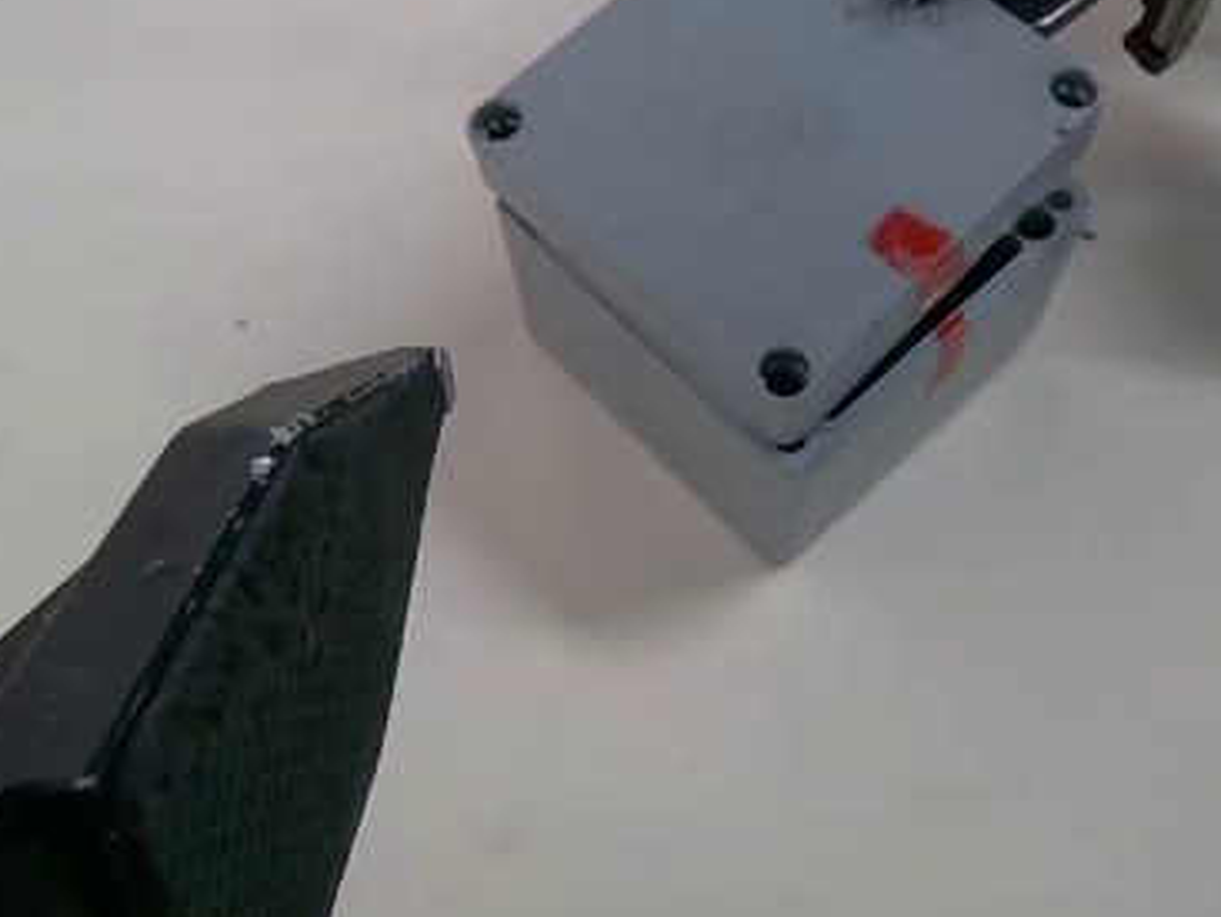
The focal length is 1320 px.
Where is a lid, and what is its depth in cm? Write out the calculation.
Position in the image: (782, 128)
Opposite edges: (611, 306), (913, 4)
Span in the image = √((913 − 611)² + (306 − 4)²) = 427 px
Real span ≈ 6.9 cm
Distance from the camera = focal length × real span ÷ span in the image = 1320 × 6.9 ÷ 427 = 21.3 cm
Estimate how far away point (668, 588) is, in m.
0.232
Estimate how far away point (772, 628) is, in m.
0.229
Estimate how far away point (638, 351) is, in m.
0.211
